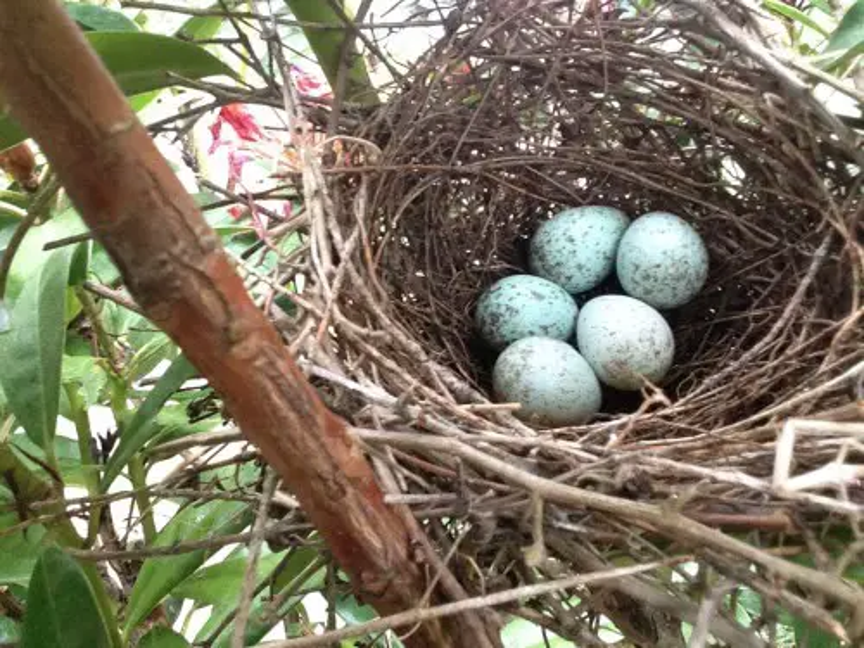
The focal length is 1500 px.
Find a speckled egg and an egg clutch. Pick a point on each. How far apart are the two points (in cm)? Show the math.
Speckled egg: at (546, 382), depth ≈ 37.1 cm
Egg clutch: at (603, 324), depth ≈ 38.7 cm
Offset across the image ≈ 2.2 cm
Depth offset = 38.7 − 37.1 = 1.6 cm
Total distance = √(offset across the image² + depth offset²) = √(2.2² + 1.6²) = 2.7 cm
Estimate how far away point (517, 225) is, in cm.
43.8
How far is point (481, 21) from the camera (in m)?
0.383
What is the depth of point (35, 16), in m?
0.199
